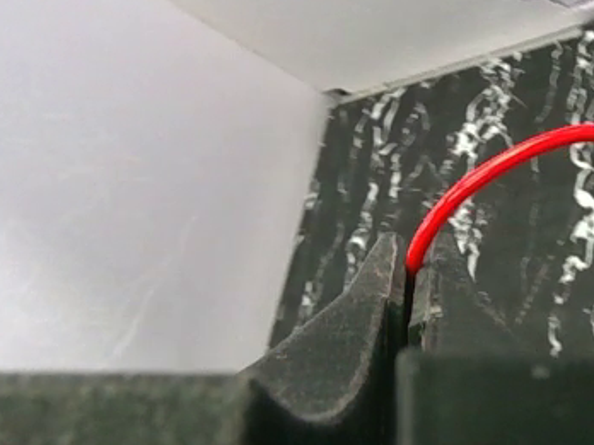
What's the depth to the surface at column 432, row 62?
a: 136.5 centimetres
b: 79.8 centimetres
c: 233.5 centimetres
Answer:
b
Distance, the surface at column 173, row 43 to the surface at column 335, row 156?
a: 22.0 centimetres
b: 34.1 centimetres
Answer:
a
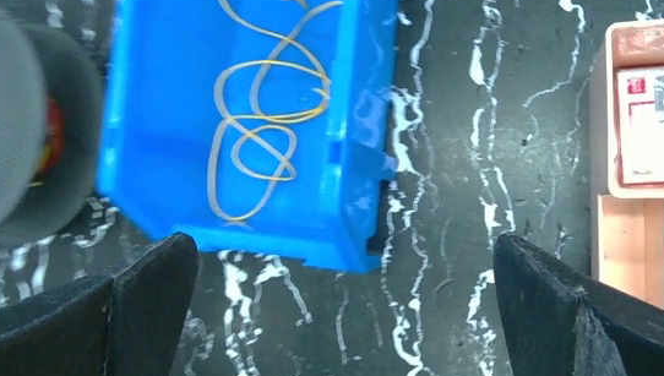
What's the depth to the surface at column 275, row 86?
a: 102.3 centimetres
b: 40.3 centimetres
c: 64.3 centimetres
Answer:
b
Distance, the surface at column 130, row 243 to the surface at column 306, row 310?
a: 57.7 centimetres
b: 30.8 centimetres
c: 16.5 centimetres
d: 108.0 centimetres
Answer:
c
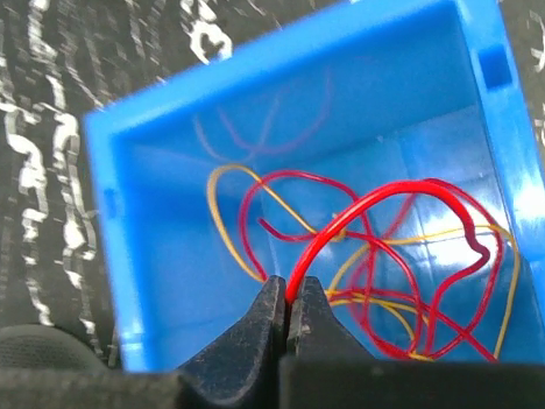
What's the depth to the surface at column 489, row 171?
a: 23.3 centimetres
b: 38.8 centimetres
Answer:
a
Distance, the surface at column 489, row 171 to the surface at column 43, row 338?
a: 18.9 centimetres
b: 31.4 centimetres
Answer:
b
